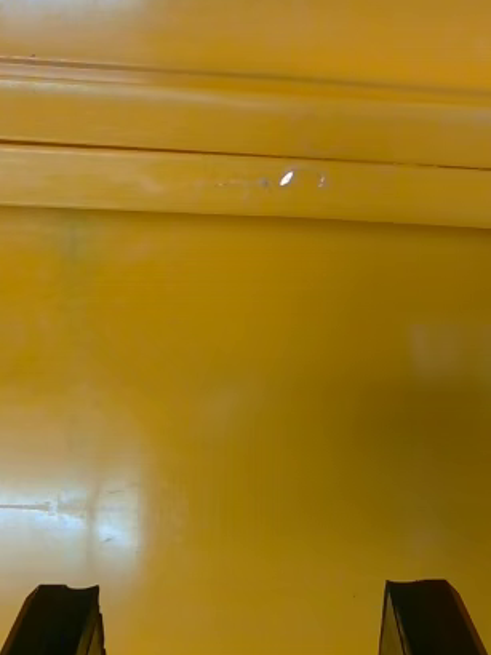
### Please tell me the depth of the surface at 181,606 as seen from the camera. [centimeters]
28.7 centimeters.

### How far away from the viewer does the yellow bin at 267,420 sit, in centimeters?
25.5 centimeters.

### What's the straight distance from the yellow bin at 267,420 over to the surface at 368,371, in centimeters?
4.5 centimeters.

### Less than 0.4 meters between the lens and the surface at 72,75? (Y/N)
Y.

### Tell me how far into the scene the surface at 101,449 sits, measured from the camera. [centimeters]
25.7 centimeters.

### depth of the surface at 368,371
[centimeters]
24.9 centimeters.

